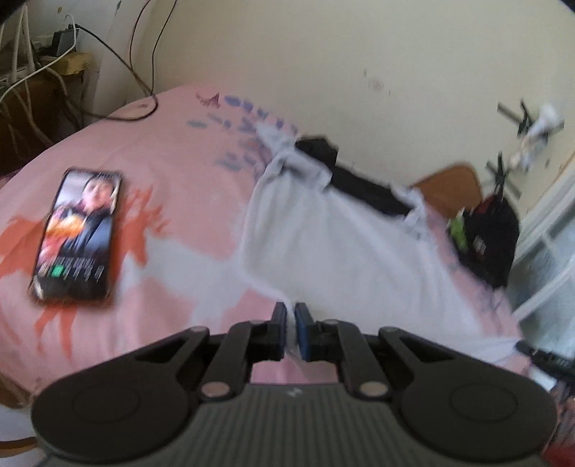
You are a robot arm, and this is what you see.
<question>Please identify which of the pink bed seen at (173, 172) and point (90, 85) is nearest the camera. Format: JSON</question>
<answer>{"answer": "pink bed seen at (173, 172)"}</answer>
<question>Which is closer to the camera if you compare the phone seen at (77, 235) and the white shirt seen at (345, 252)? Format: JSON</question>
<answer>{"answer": "phone"}</answer>
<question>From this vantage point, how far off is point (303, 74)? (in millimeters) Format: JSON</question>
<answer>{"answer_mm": 524}</answer>
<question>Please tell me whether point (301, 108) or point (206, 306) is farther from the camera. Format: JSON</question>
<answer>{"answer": "point (301, 108)"}</answer>
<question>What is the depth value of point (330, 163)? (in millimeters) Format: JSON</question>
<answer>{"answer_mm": 486}</answer>
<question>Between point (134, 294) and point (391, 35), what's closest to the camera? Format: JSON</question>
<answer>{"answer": "point (134, 294)"}</answer>
